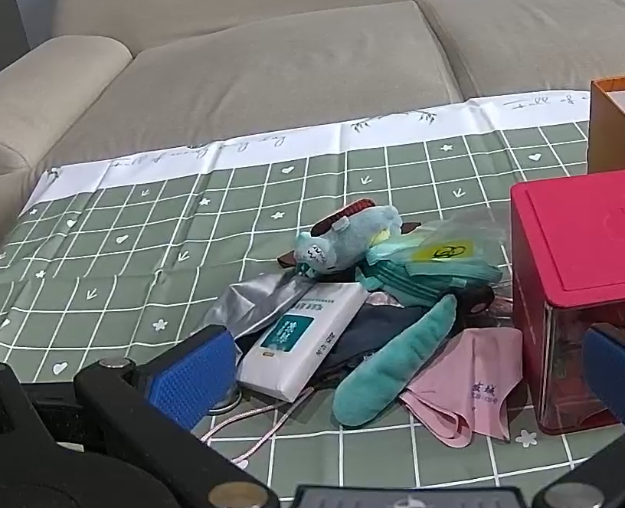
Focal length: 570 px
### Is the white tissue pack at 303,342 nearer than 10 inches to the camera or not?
No.

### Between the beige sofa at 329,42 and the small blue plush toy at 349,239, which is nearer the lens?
small blue plush toy

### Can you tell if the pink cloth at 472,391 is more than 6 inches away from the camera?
Yes.

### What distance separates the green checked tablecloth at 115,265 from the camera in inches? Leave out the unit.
23.2

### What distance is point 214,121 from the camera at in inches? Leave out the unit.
32.7

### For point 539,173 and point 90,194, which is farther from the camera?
point 90,194

